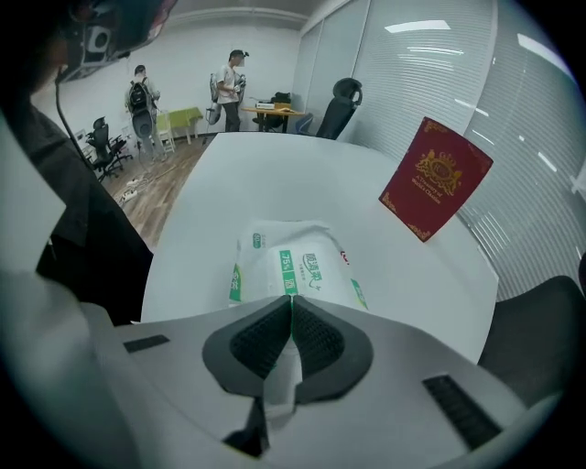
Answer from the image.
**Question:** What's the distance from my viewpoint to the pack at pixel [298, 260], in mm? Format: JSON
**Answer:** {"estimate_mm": 131}

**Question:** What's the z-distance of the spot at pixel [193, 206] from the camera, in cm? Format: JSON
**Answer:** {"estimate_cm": 21.2}

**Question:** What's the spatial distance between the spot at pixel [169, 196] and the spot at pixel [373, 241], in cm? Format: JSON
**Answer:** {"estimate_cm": 195.3}

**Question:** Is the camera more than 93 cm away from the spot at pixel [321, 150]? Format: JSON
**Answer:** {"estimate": false}

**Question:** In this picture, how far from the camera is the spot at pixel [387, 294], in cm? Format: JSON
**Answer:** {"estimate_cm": 16.2}

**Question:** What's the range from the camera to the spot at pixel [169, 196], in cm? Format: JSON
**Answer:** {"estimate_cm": 127.8}

